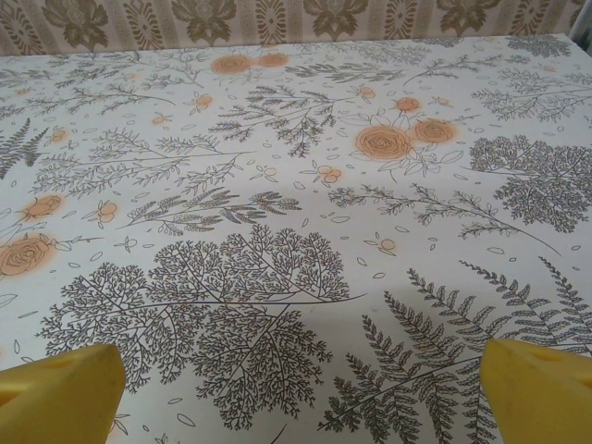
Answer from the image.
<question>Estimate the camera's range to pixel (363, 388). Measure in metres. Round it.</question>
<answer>I'd estimate 0.15 m.</answer>
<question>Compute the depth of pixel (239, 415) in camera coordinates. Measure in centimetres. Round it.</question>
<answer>I'd say 15 cm.</answer>
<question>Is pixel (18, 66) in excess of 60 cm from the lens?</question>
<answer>No.</answer>
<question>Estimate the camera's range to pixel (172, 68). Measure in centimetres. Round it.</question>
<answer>I'd estimate 35 cm.</answer>
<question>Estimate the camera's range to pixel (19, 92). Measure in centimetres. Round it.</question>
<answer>It's 33 cm away.</answer>
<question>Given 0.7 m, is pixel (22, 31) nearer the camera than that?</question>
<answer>Yes.</answer>
